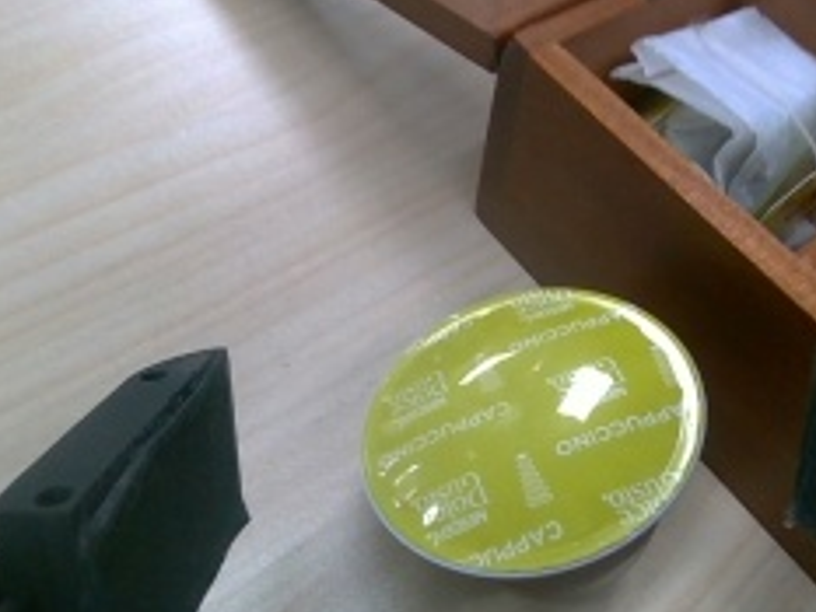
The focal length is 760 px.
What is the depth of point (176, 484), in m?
0.080
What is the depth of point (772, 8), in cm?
15.7
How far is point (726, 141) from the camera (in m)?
0.138
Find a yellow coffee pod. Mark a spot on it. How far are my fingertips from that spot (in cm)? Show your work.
Where the fingertips would meet: pixel (510, 393), depth ~ 11.4 cm
Yellow coffee pod: pixel (534, 417), depth ~ 11.3 cm
Ahead = object depth - fingertip depth = 11.3 - 11.4 = -0.1 cm
Right of the fingertips ~ 0.4 cm
Down from the fingertips ~ 0.4 cm
Distance = sqrt(ahead**2 + right**2 + down**2) = sqrt((-0.1)**2 + 0.4**2 + 0.4**2) = 0.6 cm
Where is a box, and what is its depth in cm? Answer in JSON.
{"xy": [607, 211], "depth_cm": 13.8}
